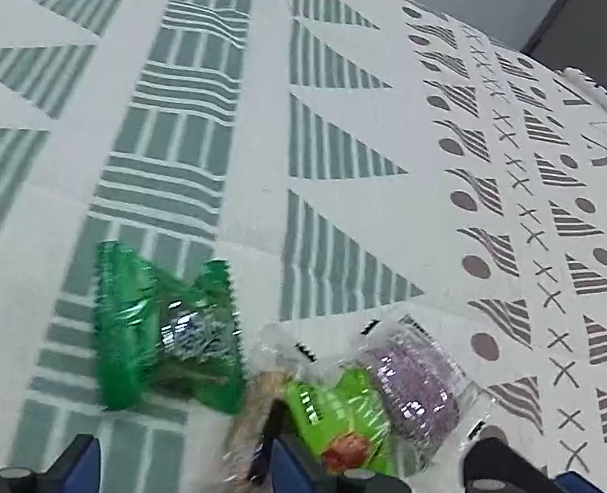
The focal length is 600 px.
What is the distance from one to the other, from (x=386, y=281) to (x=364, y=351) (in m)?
0.048

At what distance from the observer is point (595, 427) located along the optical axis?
26.8 centimetres

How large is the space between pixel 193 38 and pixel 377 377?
22.4 centimetres

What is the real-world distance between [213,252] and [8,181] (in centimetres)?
8.8

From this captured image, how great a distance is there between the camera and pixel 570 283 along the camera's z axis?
12.81 inches

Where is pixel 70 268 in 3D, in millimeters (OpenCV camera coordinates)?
(-83, 7, 202)

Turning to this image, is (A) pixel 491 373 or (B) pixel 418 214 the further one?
(B) pixel 418 214

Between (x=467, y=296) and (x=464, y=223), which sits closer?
(x=467, y=296)

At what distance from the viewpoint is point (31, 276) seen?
193 mm

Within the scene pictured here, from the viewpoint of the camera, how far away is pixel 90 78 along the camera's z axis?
0.275 metres

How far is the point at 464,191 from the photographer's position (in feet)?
1.086

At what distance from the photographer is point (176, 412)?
18.3 centimetres

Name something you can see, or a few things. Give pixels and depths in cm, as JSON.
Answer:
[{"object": "dark green packet", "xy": [166, 332], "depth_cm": 16.9}, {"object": "bright green packet", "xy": [342, 420], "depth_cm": 17.4}, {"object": "brown bar", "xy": [252, 412], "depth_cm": 17.0}, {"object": "patterned bedspread", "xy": [1, 108], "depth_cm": 23.8}]

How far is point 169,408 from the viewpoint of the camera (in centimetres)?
18.3

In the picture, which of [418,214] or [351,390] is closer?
[351,390]

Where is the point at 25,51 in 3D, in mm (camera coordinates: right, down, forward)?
(-139, -105, 270)

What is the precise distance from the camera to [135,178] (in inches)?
9.55

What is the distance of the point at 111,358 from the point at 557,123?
1.322ft
